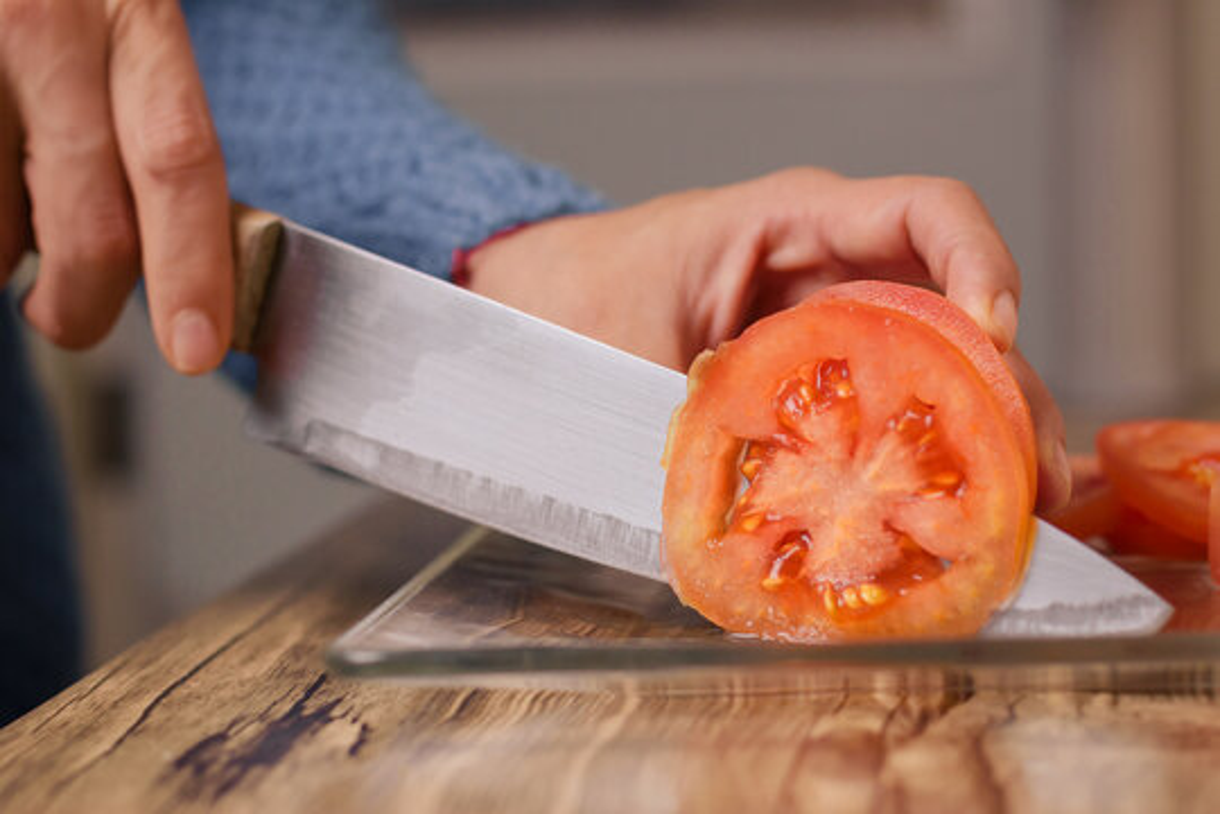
The kitchen knife has a width of 41 mm.
The tomato slice seen at x=850, y=473 has a width of 68 mm.
Looking through the camera, the kitchen knife is about 403 mm away.
In this image, the depth of the tomato slice seen at x=850, y=473 is roughly 361 mm.
